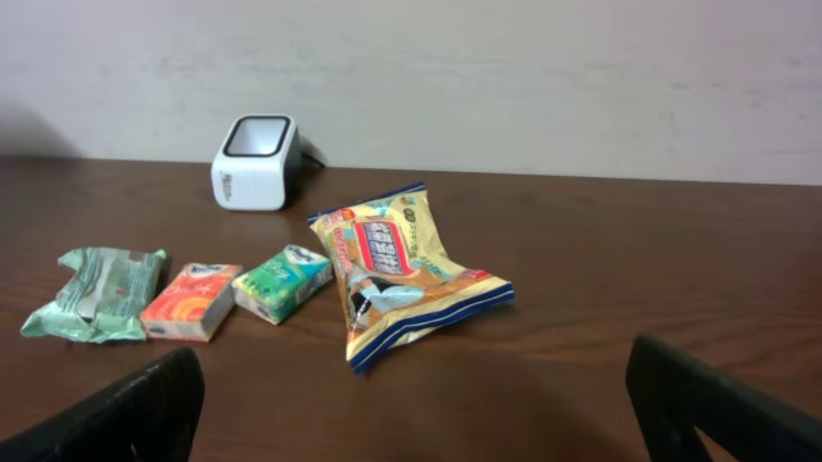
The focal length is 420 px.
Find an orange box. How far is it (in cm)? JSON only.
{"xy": [184, 315], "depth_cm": 31.5}
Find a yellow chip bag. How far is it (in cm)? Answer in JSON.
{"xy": [409, 293], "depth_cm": 29.4}
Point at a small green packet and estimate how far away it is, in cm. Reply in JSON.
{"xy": [93, 315], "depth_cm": 30.7}
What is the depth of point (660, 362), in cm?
8.3
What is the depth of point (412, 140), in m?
0.592
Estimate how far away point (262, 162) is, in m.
0.483
